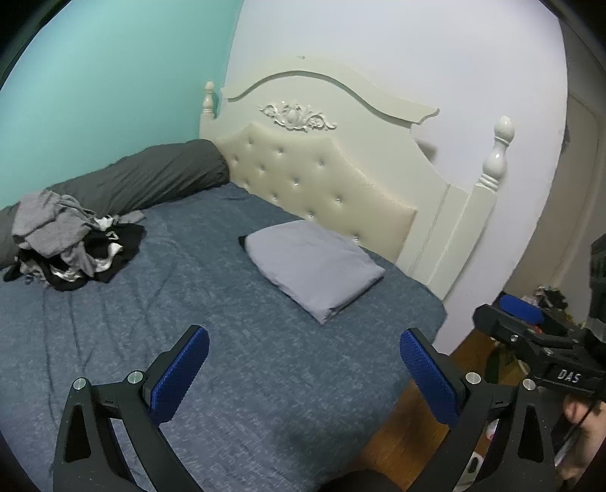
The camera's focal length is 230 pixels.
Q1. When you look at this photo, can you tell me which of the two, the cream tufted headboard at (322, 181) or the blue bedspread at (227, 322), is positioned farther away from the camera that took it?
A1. cream tufted headboard

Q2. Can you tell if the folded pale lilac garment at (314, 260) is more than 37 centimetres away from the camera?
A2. Yep.

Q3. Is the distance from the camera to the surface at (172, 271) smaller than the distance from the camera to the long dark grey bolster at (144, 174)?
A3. Yep.

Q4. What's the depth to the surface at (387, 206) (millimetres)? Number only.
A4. 645

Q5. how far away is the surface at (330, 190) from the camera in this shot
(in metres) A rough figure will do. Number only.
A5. 0.75

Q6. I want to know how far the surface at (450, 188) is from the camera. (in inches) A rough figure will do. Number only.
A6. 20

